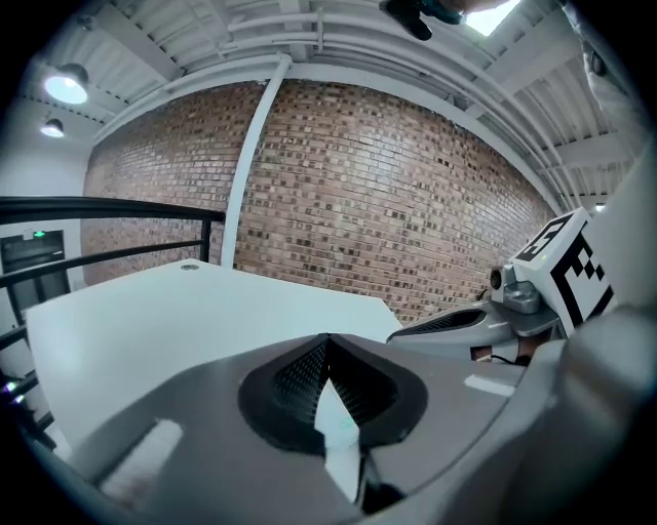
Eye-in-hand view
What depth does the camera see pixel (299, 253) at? It's roughly 1.181 meters from the lens.
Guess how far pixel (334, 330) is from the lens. Estimated at 0.326 meters.
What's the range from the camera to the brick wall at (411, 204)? 1.119 meters.
